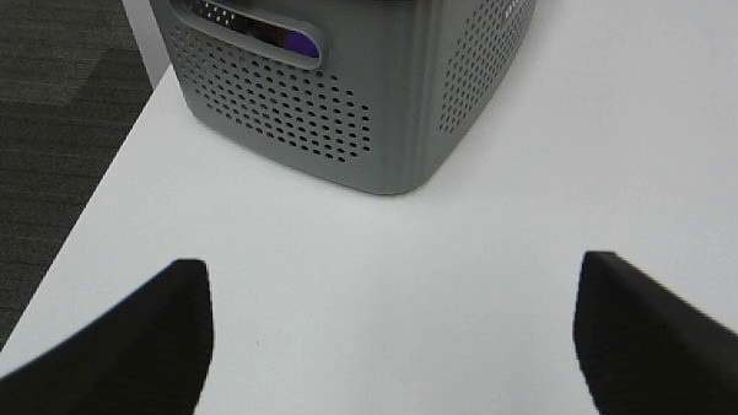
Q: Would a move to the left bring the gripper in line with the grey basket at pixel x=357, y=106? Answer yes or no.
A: yes
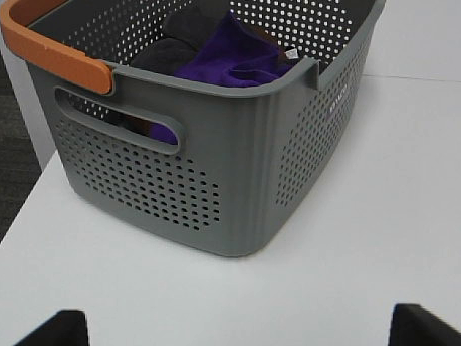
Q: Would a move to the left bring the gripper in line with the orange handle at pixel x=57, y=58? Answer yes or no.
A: yes
